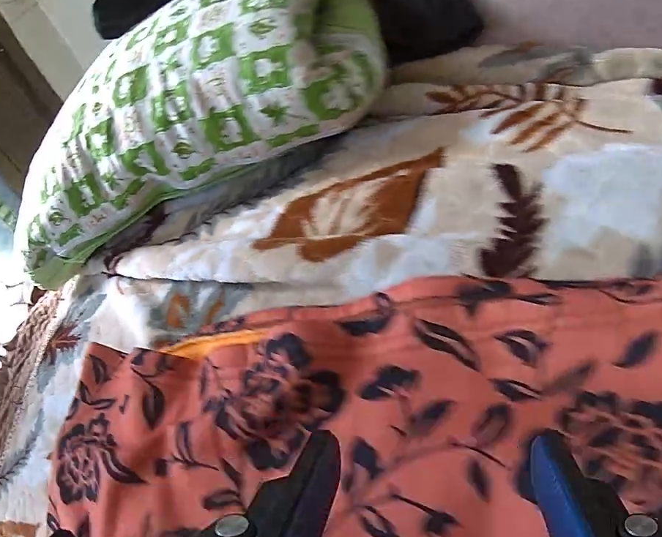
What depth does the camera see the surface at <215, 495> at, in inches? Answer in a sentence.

The surface at <215, 495> has a depth from the camera of 8.2 in.

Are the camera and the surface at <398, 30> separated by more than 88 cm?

No

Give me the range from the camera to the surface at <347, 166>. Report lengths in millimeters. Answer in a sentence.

The surface at <347, 166> is at a depth of 388 mm.

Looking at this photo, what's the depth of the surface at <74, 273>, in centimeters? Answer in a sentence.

From the viewpoint of this photo, the surface at <74, 273> is 52.9 cm away.

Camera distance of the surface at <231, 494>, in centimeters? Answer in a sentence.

The range from the camera to the surface at <231, 494> is 20.5 cm.

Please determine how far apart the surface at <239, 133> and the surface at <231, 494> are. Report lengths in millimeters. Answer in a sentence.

The distance of the surface at <239, 133> from the surface at <231, 494> is about 281 mm.

